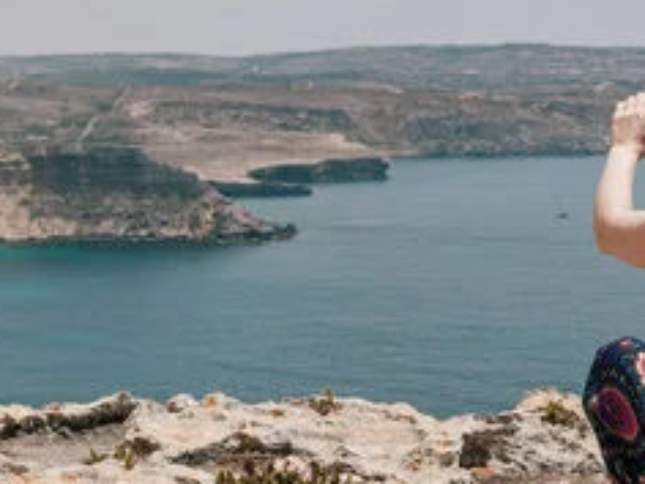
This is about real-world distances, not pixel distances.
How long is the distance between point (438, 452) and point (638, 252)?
4536 millimetres

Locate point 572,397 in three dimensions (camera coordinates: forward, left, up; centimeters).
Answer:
(1070, -196, -122)

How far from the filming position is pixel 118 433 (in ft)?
35.4

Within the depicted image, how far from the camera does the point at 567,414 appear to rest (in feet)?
33.4

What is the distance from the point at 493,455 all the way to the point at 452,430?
4.74 feet

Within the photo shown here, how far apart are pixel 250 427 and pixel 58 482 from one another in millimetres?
2075

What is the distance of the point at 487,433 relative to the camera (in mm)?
9196

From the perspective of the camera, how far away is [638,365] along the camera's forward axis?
6.12 metres

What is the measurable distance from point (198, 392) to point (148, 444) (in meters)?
60.6

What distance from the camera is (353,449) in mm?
9392

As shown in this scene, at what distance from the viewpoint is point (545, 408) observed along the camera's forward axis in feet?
33.8

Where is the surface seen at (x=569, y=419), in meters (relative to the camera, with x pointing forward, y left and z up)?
(10.09, -1.82, -1.30)

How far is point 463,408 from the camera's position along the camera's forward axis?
6249 centimetres

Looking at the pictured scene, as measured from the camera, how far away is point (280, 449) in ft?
31.6

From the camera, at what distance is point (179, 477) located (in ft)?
26.7

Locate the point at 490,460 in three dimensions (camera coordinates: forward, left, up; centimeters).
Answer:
(904, -111, -143)
